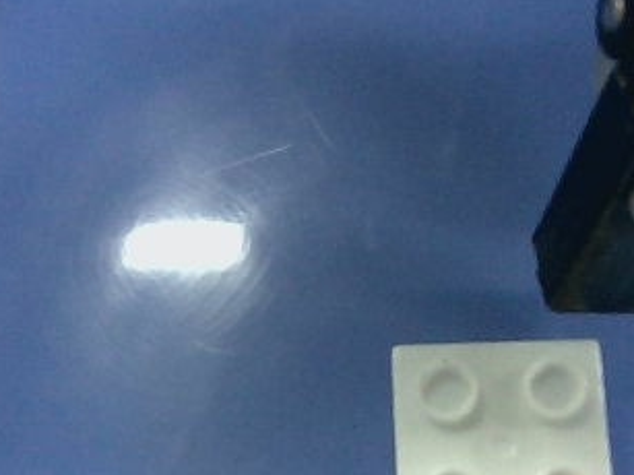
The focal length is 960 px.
- I'd like the distance from the camera to pixel x=263, y=246. Answer in metres. Answer in JSON.
- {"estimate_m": 0.179}
- Give me the range from the camera to pixel x=135, y=387. Answer in metres. Answer in JSON.
- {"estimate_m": 0.171}
- Estimate how far from the lens pixel x=75, y=38 is. Answer in metres. Answer in JSON.
- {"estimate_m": 0.197}
- How far away does pixel x=327, y=339 sit from the point where this was shot in metres? Answer in JSON.
- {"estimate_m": 0.172}
- how far away is pixel x=556, y=137 from the camera in this shot
Answer in metres. Answer in JSON.
- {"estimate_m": 0.182}
- Find the distance between pixel x=422, y=85 and the camera. Answer in metres. Answer in JSON.
- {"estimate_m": 0.188}
- Say the depth of pixel x=288, y=265. Answer in metres. Answer in JSON.
- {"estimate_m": 0.177}
